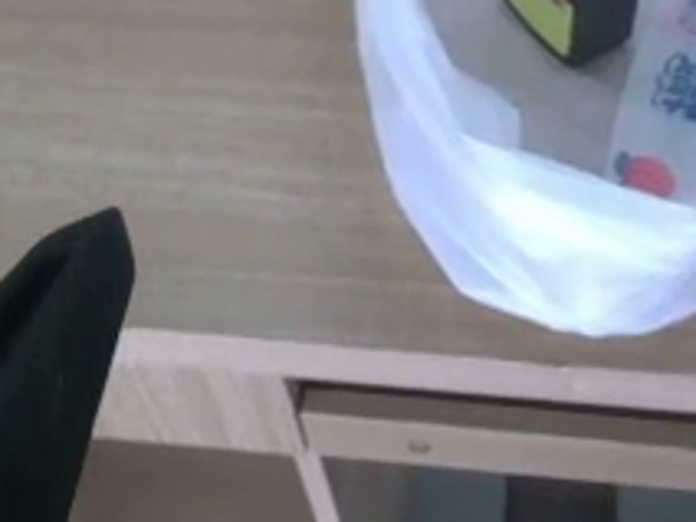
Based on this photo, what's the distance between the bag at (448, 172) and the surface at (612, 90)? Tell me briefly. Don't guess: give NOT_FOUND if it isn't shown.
The distance is about 0.148 m.
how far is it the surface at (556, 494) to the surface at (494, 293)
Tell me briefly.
Somewhere around 0.765 m.
